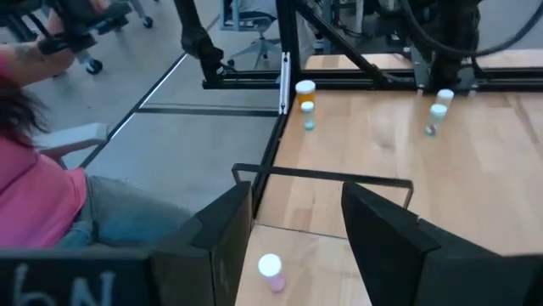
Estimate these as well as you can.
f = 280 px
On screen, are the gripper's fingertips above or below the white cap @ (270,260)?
Above.
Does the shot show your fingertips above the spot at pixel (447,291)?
Yes.
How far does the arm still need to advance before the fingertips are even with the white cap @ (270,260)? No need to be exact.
6 in.
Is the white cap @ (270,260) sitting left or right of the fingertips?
Left.
